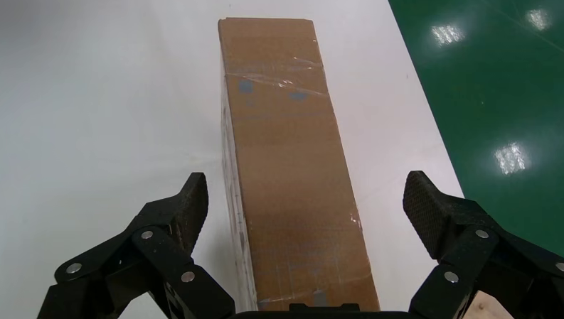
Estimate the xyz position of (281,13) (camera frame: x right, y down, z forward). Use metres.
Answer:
(-0.001, -0.211, 0.449)

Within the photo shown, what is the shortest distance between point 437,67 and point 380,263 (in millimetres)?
1201

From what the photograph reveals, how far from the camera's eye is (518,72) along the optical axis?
1328 mm

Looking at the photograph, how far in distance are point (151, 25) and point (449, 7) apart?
144.6cm

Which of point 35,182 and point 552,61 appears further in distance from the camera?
point 552,61

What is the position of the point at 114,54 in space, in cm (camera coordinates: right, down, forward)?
(-21.3, -13.3, 39.8)

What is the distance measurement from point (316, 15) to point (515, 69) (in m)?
1.319

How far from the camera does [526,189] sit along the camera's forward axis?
118.0 cm

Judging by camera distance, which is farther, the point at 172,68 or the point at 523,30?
the point at 523,30

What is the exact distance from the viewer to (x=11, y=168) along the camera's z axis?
346mm

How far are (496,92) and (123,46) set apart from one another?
143.1cm

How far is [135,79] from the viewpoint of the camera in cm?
39.0

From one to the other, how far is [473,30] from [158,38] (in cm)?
145.9

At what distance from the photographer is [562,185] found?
119.7 cm

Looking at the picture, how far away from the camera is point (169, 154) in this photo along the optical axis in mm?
368

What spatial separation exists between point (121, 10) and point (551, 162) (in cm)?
154.5

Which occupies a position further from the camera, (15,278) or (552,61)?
(552,61)

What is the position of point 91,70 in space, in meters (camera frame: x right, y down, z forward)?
(-0.236, -0.110, 0.388)

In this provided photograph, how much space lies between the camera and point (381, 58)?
44.9 centimetres

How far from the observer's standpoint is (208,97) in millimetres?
397

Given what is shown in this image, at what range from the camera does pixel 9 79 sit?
0.377m
